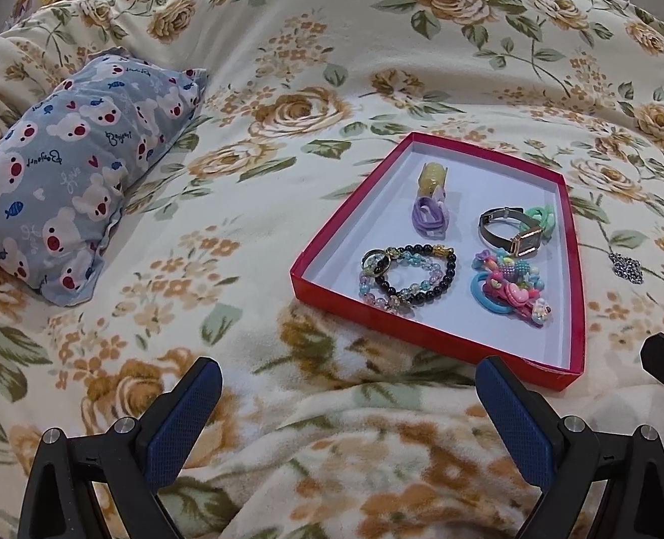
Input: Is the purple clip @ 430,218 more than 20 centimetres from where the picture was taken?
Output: Yep
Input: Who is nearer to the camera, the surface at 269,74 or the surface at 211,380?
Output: The surface at 211,380
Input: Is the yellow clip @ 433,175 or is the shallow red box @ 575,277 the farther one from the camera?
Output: The yellow clip
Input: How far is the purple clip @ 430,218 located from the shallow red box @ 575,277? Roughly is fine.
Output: 15 centimetres
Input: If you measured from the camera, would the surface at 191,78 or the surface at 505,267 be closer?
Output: The surface at 505,267
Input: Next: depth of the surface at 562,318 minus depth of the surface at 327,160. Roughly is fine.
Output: -23 centimetres
